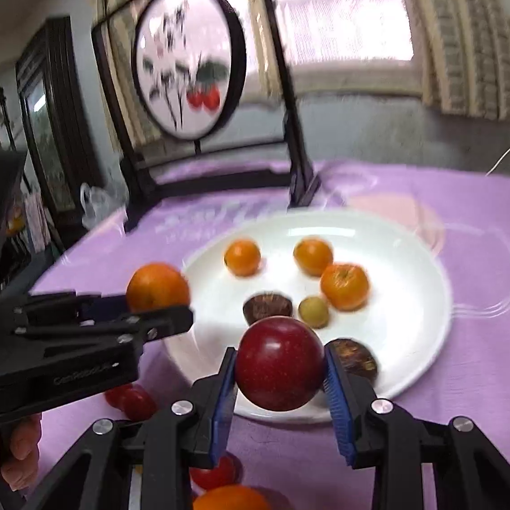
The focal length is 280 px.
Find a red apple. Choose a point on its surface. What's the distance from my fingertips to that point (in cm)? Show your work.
Where the fingertips would meet: at (285, 361), depth ~ 12.9 cm
Red apple: at (278, 363), depth ~ 9.6 cm
Ahead = object depth - fingertip depth = 9.6 - 12.9 = -3.3 cm
Right of the fingertips ~ -0.3 cm
Down from the fingertips ~ -0.9 cm
Distance = sqrt(ahead**2 + right**2 + down**2) = sqrt((-3.3)**2 + (-0.3)**2 + (-0.9)**2) = 3.4 cm
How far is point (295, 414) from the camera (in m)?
0.148
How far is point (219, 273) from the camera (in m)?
0.298
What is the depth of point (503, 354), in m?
0.163
